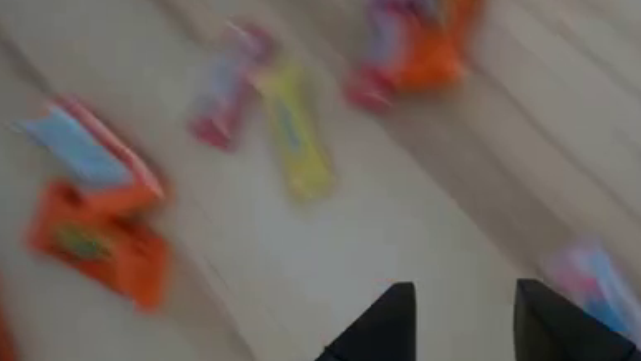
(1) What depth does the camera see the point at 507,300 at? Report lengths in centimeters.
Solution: 21.3 cm, roughly.
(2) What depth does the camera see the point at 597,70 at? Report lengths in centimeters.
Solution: 22.5 cm, roughly.
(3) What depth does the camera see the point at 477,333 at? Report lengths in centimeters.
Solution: 21.3 cm, roughly.
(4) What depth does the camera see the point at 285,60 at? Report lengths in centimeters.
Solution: 27.3 cm, roughly.
